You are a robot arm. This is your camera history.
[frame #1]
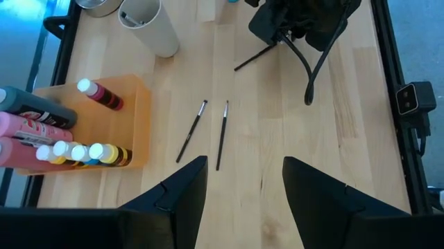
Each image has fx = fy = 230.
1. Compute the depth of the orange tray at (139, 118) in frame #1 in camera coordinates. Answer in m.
The camera's distance to the orange tray at (139, 118) in frame #1 comes out to 0.429 m.
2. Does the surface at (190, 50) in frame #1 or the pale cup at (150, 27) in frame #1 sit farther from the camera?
Of the surface at (190, 50) in frame #1 and the pale cup at (150, 27) in frame #1, the one sitting further away is the surface at (190, 50) in frame #1.
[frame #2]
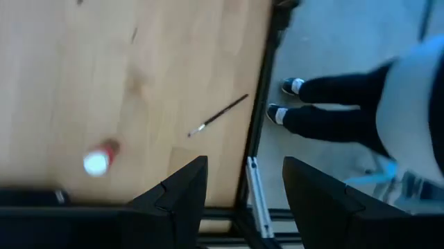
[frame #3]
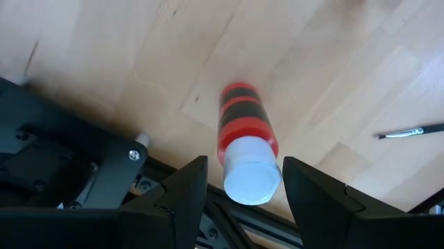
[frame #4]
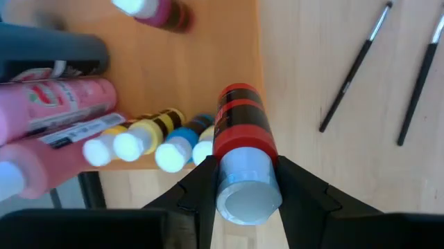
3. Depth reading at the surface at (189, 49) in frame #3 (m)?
Seen from the camera, the surface at (189, 49) in frame #3 lies at a depth of 0.168 m.
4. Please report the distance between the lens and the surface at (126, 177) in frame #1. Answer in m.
The camera sees the surface at (126, 177) in frame #1 at a depth of 0.458 m.
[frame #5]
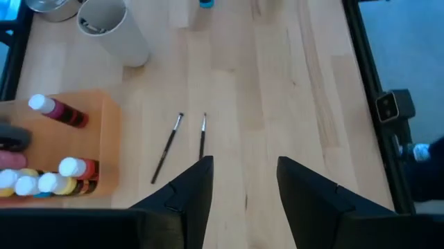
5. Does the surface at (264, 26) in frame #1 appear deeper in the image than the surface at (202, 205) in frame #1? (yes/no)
Yes
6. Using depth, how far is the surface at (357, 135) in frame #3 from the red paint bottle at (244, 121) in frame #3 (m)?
The surface at (357, 135) in frame #3 and the red paint bottle at (244, 121) in frame #3 sit about 0.141 m from each other.
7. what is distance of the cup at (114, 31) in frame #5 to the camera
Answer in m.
The cup at (114, 31) in frame #5 is at a depth of 0.350 m.
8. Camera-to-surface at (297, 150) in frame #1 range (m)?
The camera sees the surface at (297, 150) in frame #1 at a depth of 0.409 m.
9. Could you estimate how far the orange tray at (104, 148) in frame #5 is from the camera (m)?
The camera's distance to the orange tray at (104, 148) in frame #5 comes out to 0.366 m.
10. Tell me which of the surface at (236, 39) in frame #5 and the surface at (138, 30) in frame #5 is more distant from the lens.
Between the surface at (138, 30) in frame #5 and the surface at (236, 39) in frame #5, the one that lies farther from the camera is the surface at (236, 39) in frame #5.
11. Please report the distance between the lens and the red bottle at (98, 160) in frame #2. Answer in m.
The red bottle at (98, 160) in frame #2 lies at roughly 0.282 m from the camera.
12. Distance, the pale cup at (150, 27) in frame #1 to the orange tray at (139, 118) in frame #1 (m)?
The pale cup at (150, 27) in frame #1 and the orange tray at (139, 118) in frame #1 are 0.168 m apart.
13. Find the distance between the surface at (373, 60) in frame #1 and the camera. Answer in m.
The camera's distance to the surface at (373, 60) in frame #1 comes out to 0.427 m.
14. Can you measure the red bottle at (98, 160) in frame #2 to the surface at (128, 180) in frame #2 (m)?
distance from the red bottle at (98, 160) in frame #2 to the surface at (128, 180) in frame #2 is roughly 0.117 m
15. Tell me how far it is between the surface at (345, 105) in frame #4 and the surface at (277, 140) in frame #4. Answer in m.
The vector from the surface at (345, 105) in frame #4 to the surface at (277, 140) in frame #4 has a length of 0.083 m.
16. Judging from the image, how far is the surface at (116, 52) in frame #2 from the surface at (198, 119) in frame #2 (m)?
The distance from the surface at (116, 52) in frame #2 to the surface at (198, 119) in frame #2 is 0.174 m.
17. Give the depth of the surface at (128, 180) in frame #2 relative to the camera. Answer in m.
The depth of the surface at (128, 180) in frame #2 is 0.387 m.
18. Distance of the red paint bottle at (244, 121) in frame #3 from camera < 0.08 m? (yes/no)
No
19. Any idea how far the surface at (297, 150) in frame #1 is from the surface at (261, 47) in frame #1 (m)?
The straight-line distance between the surface at (297, 150) in frame #1 and the surface at (261, 47) in frame #1 is 0.232 m.
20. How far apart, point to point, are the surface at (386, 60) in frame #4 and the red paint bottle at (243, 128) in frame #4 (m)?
distance from the surface at (386, 60) in frame #4 to the red paint bottle at (243, 128) in frame #4 is roughly 0.206 m
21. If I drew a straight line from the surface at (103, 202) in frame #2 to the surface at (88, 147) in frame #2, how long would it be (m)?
The 3D distance between the surface at (103, 202) in frame #2 and the surface at (88, 147) in frame #2 comes to 0.097 m.
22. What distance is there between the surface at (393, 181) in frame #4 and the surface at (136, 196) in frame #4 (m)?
Measured in 3D, the distance from the surface at (393, 181) in frame #4 to the surface at (136, 196) in frame #4 is 0.341 m.
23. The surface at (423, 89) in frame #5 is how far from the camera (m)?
From the lens, the surface at (423, 89) in frame #5 is about 1.229 m away.
